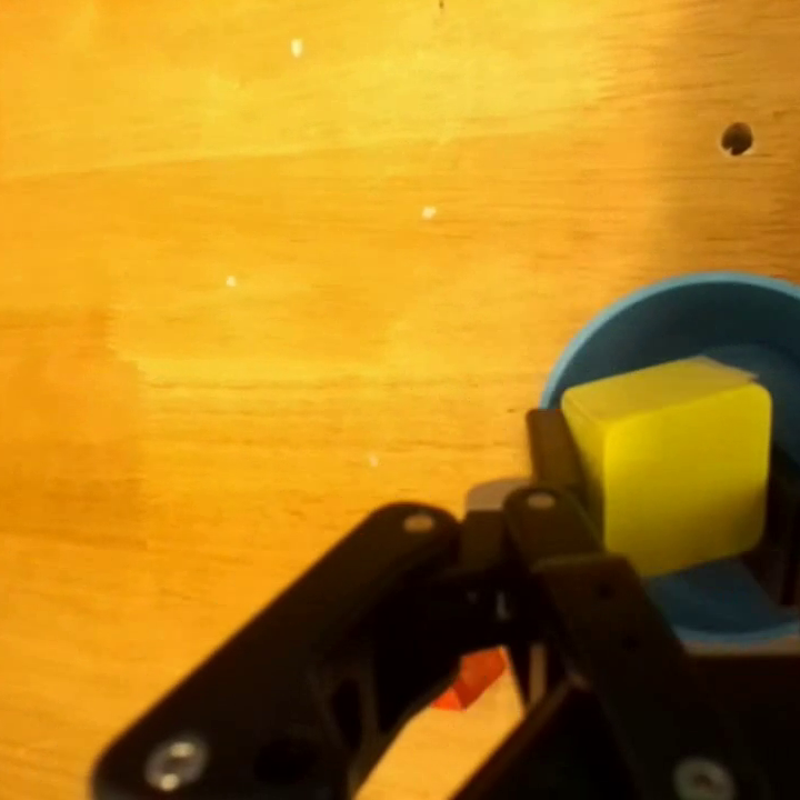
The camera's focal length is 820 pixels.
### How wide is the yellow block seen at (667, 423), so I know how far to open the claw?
3.4 cm

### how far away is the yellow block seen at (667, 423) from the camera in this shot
14.0 cm

